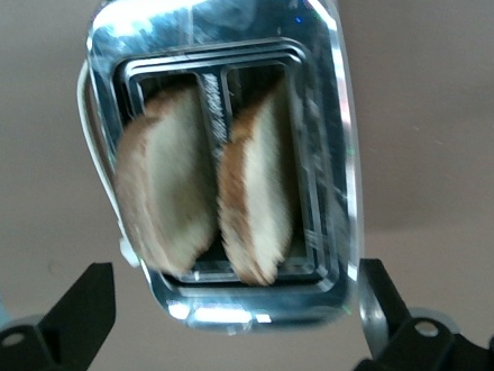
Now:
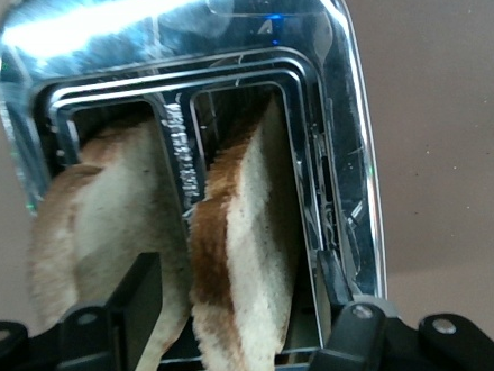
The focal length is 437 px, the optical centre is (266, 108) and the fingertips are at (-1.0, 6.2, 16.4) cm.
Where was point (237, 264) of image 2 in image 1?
[252, 187]
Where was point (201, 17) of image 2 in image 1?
[232, 15]
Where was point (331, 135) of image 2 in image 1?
[321, 102]
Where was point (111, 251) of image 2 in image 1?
[166, 176]
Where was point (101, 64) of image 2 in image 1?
[163, 46]
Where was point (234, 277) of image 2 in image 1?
[250, 195]
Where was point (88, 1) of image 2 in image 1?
[155, 2]
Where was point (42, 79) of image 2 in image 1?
[121, 55]
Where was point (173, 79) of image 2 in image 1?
[211, 58]
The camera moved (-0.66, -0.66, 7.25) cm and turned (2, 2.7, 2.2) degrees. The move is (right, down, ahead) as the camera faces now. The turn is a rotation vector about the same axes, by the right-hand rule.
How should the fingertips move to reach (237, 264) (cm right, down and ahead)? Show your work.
In image 1: (252, 187)
Lens distortion: small
With the camera's turn undone = (252, 187) rotated by (-2, -2.7, -2.2) degrees = (235, 204)
Shift in y = 204 − 264 = -60 px
Pixels from centre = 204 − 108 = 96 px
Depth = (focal length × move down − pixels from centre × move ahead) / shift = (437 × (-0.66) − 96 × 7.25) / (-60) = (-288.42 − 696) / (-60) = -984.42 / (-60) = 16.4 cm
Right of the camera = (x − centre x) × depth / focal length = (237 − 266) × 16.4 / 437 = -1.1 cm
Down from the camera = (y − centre y) × depth / focal length = (264 − 108) × 16.4 / 437 = 5.9 cm
From the fingertips = (right, down, depth) − fingertips = (-1.1, 5.9, 16.4) − (-1.0, 6.2, 16.4) = (-0.1, -0.3, 0.0) cm
If I closed now, would that point be between the fingertips? yes
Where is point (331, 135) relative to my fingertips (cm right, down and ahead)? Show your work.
In image 1: (321, 102)
Lens distortion: small
With the camera's turn undone = (321, 102) rotated by (-2, -2.7, -2.2) degrees = (300, 116)
Shift in x = 300 − 331 = -31 px
Pixels from centre = 300 − 266 = 34 px
Depth = (focal length × move right − pixels from centre × move ahead) / shift = (437 × (-0.66) − 34 × 7.25) / (-31) = (-288.42 − 246.5) / (-31) = -534.92 / (-31) = 17.3 cm
Right of the camera = (x − centre x) × depth / focal length = (331 − 266) × 17.3 / 437 = 2.6 cm
Down from the camera = (y − centre y) × depth / focal length = (135 − 108) × 17.3 / 437 = 1.1 cm
From the fingertips = (right, down, depth) − fingertips = (2.6, 1.1, 17.3) − (-1.0, 6.2, 16.4) = (3.6, -5.1, 0.9) cm
If I closed now, would that point be between the fingertips? no
